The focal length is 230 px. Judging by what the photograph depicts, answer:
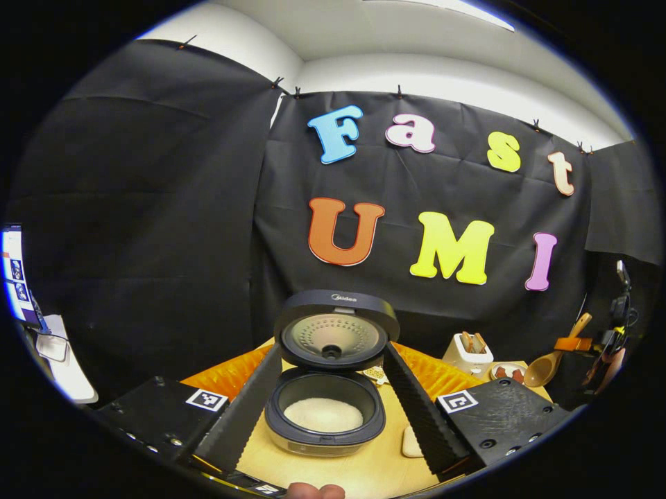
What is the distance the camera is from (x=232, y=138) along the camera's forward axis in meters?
0.733

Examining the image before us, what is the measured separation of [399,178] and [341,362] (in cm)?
77.8

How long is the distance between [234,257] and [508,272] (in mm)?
1173

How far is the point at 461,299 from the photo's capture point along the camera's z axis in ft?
2.573

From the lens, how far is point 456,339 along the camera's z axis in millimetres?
602

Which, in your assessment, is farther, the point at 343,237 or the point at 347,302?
the point at 343,237

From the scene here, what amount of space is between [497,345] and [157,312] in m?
1.404

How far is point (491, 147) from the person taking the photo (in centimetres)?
69.7

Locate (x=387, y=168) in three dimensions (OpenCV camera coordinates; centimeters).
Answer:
(22.2, -38.1, 84.2)

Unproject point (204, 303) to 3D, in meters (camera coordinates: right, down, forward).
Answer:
(-0.531, 0.248, 0.778)

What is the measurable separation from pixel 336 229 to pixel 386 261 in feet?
0.830

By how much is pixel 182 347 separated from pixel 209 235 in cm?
55.5

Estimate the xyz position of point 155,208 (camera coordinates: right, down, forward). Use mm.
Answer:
(-607, -162, 565)

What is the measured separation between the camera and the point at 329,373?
0.419 m

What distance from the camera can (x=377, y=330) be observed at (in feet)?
1.125

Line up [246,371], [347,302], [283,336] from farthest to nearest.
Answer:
1. [283,336]
2. [347,302]
3. [246,371]

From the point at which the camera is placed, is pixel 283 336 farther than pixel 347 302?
Yes

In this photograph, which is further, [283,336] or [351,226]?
[351,226]

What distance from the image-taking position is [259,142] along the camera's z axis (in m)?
0.851

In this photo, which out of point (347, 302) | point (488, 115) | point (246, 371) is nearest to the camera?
point (246, 371)

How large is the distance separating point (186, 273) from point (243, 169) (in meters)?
0.528

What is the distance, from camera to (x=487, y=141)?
70.0 centimetres

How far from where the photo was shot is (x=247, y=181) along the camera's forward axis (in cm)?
85.7
